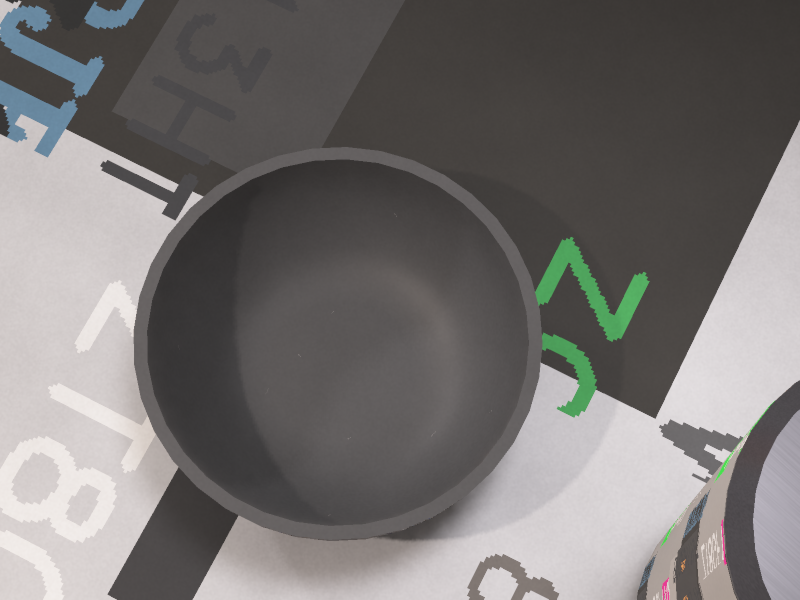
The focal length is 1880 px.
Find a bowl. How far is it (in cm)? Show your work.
Pixel: (337, 343)
Opposite edges: (157, 253), (518, 433)
Size in pixels = √((518 − 157)² + (433 − 253)²) = 403 px
Physical size ≈ 9.0 cm
Distance from the camera = focal length × physical size / size in pixels = 1880 × 9.0 / 403 = 42.0 cm
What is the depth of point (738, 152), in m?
0.463
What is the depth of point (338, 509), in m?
0.422
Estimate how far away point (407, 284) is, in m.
0.446
